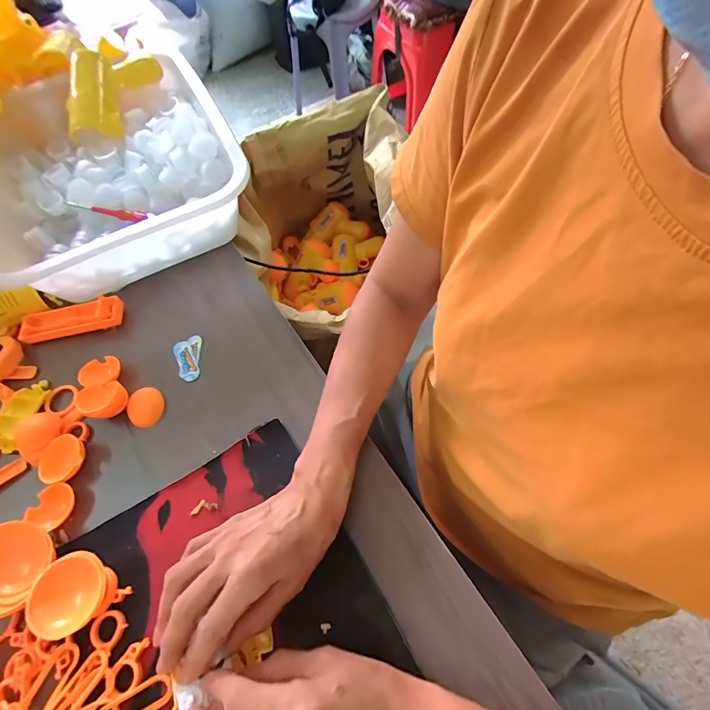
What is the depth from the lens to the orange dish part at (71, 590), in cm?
30.6
